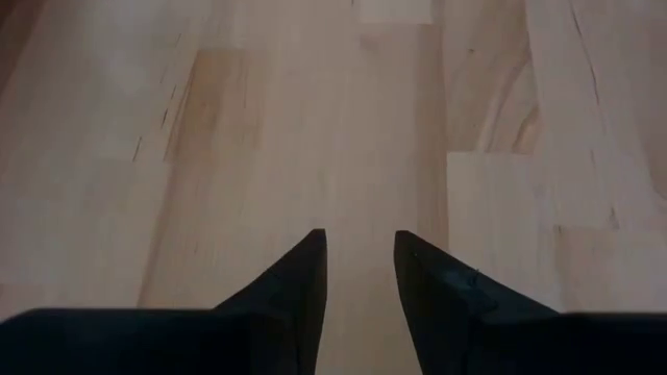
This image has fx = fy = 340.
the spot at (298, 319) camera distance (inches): 2.4
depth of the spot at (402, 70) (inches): 7.2
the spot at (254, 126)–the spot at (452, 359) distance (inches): 5.8
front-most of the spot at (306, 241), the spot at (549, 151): spot at (306, 241)
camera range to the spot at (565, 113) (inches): 6.7
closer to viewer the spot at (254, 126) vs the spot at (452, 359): spot at (452, 359)
